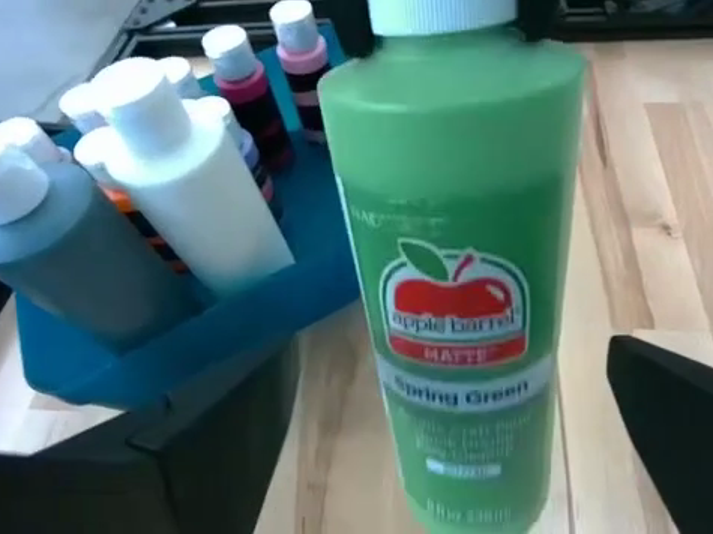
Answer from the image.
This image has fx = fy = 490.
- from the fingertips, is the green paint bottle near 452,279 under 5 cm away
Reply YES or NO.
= YES
